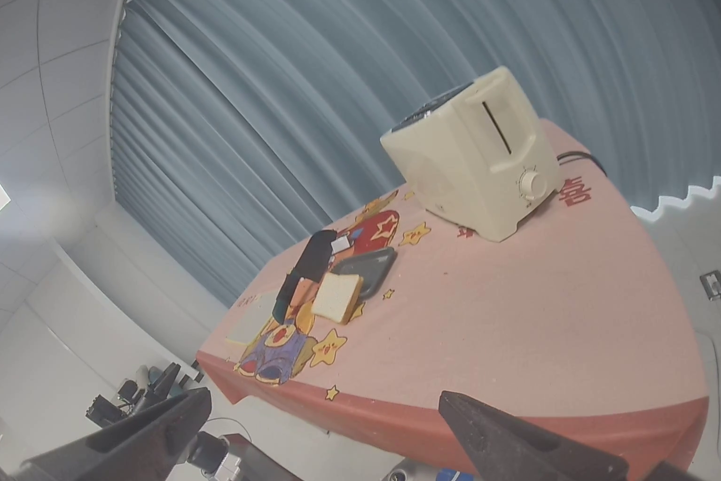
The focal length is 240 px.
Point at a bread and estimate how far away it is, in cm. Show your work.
Pixel: (338, 297)
Edge pixels: (328, 319), (345, 274)
Size in pixels = sqrt((345 - 328)**2 + (319 - 274)**2) = 48 px
True size ~ 7.6 cm
Depth = focal length * true size / size in pixels = 240 * 7.6 / 48 = 38.0 cm
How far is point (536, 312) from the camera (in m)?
0.164
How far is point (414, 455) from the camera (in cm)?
20.9
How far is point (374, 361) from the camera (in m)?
0.261
